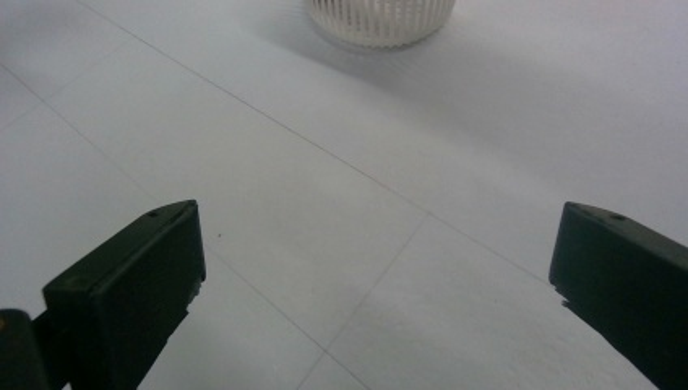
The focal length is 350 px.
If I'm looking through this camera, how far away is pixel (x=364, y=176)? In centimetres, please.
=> 21.8 cm
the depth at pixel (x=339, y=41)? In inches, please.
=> 11.0 in
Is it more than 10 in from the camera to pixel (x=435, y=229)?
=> no
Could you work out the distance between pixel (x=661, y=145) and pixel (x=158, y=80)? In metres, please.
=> 0.351 m
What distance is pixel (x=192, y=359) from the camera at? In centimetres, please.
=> 17.6 cm
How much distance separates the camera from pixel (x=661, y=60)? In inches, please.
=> 9.3 in
